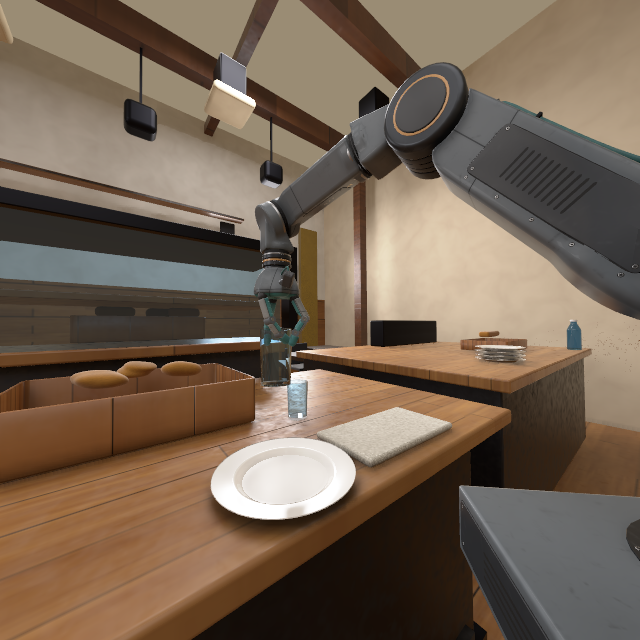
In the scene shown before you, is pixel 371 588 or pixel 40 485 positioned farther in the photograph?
pixel 371 588

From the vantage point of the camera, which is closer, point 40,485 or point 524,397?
point 40,485

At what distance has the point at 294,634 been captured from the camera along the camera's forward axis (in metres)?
0.488

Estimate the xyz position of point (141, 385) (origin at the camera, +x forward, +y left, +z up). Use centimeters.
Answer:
(101.1, 69.4, -25.5)

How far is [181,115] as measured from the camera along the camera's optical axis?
196.70 inches

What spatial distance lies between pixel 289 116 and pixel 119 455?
225.87 inches

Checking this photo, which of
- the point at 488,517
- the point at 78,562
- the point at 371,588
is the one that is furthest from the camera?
the point at 371,588

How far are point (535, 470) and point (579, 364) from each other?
1.532 metres

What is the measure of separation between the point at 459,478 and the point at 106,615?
96.8cm

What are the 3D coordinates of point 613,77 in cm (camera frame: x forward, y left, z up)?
(294.0, -331.7, 274.0)

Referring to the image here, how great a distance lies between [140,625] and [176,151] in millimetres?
6362

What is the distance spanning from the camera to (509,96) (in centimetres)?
372.6

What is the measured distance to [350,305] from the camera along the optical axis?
246.72 inches

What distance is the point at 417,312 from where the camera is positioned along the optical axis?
485.6 cm

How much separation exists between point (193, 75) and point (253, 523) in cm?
547.7

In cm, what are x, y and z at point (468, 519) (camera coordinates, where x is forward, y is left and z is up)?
(30.2, -17.2, -23.2)

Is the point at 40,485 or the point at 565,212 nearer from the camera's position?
the point at 565,212

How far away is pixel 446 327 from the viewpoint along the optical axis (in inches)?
174.18

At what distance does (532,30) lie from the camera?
138.64 inches

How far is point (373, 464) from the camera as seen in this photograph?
559mm

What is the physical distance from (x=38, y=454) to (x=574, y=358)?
2.949 meters

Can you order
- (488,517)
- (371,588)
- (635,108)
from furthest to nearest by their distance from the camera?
(635,108), (371,588), (488,517)

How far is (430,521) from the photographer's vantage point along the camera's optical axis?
78.0cm
